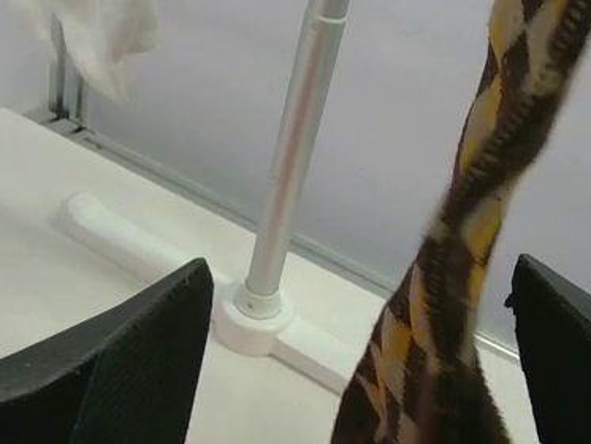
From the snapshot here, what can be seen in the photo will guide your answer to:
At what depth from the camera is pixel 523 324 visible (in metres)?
0.136

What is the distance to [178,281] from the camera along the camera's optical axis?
13.1 cm

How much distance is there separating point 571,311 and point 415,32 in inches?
18.31

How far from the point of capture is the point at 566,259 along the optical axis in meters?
0.552

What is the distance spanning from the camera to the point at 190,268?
0.142 m

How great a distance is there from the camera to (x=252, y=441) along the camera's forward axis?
0.415 meters

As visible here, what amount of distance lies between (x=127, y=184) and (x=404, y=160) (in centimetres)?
26.4

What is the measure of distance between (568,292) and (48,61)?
684 millimetres

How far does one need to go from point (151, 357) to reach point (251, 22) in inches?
20.86

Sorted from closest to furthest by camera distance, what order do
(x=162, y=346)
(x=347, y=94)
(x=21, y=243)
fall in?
(x=162, y=346) → (x=21, y=243) → (x=347, y=94)

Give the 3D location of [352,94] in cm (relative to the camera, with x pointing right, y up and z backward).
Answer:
(5.5, 12.1, -58.2)

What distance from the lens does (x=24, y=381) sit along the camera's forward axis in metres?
0.084

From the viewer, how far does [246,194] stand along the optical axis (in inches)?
26.92

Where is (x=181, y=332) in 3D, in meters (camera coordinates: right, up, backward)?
(-0.023, -0.022, -0.129)

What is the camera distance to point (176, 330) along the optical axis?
0.127 m

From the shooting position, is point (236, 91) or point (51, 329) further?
point (236, 91)

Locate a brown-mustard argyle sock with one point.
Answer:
(447,295)

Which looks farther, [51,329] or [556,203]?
[556,203]
